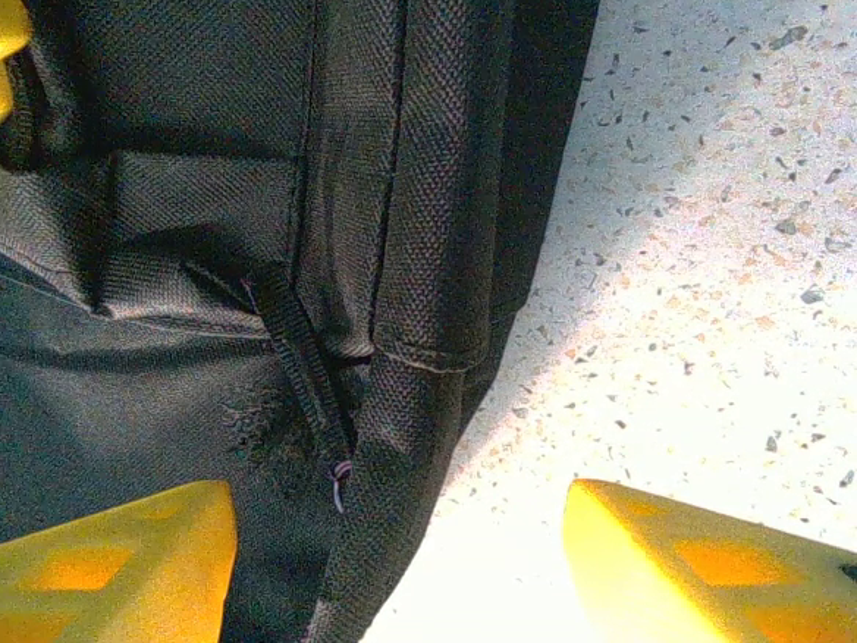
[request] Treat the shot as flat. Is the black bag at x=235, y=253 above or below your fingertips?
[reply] Above
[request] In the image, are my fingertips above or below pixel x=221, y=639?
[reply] Above
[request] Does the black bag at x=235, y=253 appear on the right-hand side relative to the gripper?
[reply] No
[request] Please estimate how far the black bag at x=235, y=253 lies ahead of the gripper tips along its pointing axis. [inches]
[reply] 2.6 in
